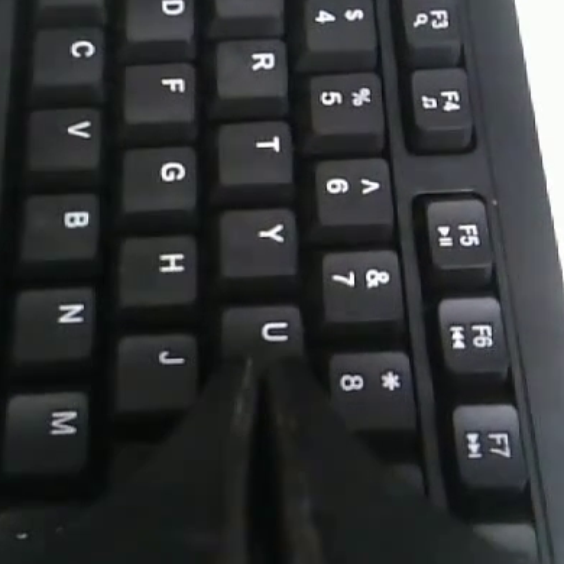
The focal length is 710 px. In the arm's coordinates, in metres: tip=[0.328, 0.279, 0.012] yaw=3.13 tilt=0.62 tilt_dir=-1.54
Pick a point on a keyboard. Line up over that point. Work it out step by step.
Keyboard: at (152, 155)
Where the gripper would land: (261, 445)
Gap right in the picture ~ -0.023 m
Gap up in the picture ~ 0.056 m
Picture right, in the arm's axes = (cos(yaw), sin(yaw)) = (cos(3.13), sin(3.13)) = (-1.000, 0.012)
Picture up, in the arm's axes = (-sin(yaw), cos(yaw)) = (-0.012, -1.000)
Move = gap right * picture right + gap up * picture up = -0.023 * (-1.000, 0.012) + 0.056 * (-0.012, -1.000) = (0.022, -0.056) m
Goal = tip + move = (0.328, 0.279) + (0.022, -0.056) = (0.350, 0.223) m
Distance to move = sqrt(0.022**2 + (-0.056)**2) = 0.060 m
Lined up already (within 0.02 m)? 0.060 >= 0.02, so no
